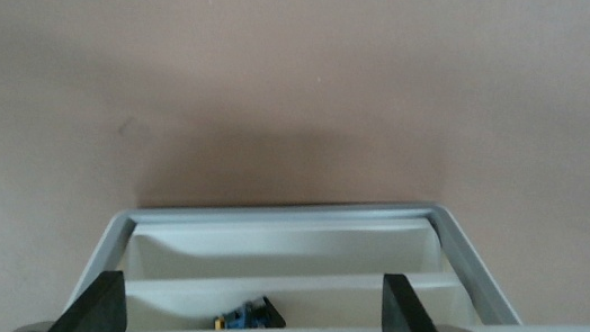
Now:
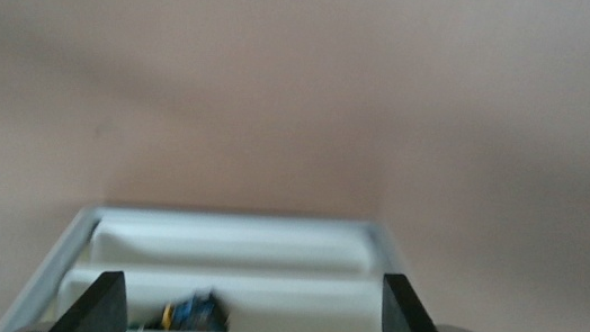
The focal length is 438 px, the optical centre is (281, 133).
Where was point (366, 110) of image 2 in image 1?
[419, 80]
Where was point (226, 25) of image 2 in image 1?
out of view
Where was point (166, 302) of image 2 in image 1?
[216, 310]
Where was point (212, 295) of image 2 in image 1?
[265, 301]
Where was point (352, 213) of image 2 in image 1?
[409, 195]
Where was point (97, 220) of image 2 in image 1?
[132, 225]
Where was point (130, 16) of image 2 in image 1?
out of view
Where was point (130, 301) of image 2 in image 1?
[177, 312]
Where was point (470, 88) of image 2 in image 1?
[539, 43]
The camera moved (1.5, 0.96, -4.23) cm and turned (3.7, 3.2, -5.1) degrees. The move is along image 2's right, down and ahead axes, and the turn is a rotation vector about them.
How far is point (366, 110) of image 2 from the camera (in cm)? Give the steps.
In image 1: (419, 80)
Lens distortion: small
Without the rotation = (419, 80) rotated by (-3.7, -3.2, 5.1) degrees = (395, 120)
Parallax in x = 395 − 366 = 29 px
Pixels from centre = 395 − 281 = 114 px
Depth = (focal length × move right − pixels from centre × move ahead) ÷ parallax = (438 × 1.5 − 114 × (-4.23)) ÷ 29 = (657 − (-482.22)) ÷ 29 = 1139.22 ÷ 29 = 39.3 cm
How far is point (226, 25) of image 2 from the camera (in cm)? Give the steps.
In image 1: out of view, so can't triangulate
Estimated depth ≈ 35.8 cm
